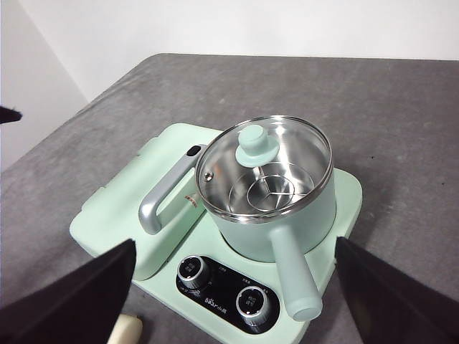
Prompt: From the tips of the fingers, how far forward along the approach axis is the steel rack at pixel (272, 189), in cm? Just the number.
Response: 24.3

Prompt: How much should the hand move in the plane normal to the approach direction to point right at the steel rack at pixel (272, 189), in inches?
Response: right: 1.7, then down: 3.4

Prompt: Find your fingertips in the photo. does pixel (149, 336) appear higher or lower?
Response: lower

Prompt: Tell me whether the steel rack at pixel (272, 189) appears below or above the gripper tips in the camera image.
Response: above

